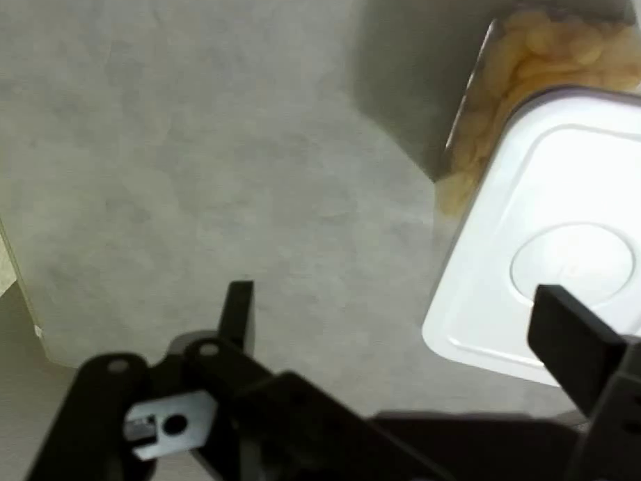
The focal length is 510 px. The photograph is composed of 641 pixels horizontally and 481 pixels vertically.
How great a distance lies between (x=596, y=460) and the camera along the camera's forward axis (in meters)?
0.076

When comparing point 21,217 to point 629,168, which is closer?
point 629,168

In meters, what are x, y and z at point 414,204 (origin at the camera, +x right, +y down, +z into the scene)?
(0.078, -0.030, 0.429)

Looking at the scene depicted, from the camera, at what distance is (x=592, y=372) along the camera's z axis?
0.426 feet

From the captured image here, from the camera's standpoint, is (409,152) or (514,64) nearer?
(514,64)

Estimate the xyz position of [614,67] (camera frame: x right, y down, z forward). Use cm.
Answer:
(15.3, -9.0, 27.2)

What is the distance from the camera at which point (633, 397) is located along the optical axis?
3.69 inches

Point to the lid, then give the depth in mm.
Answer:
[614,177], 205 mm

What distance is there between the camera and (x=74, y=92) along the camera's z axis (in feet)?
1.375

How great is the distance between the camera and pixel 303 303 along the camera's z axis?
53.3 centimetres

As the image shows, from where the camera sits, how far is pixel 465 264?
0.242 metres

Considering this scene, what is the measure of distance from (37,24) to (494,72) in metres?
0.337

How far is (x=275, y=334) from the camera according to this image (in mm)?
573

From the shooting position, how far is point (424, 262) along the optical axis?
467 mm

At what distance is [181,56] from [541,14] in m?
0.246

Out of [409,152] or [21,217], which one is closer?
[409,152]

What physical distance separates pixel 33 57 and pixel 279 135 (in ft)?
0.686

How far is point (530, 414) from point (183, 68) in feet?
1.646
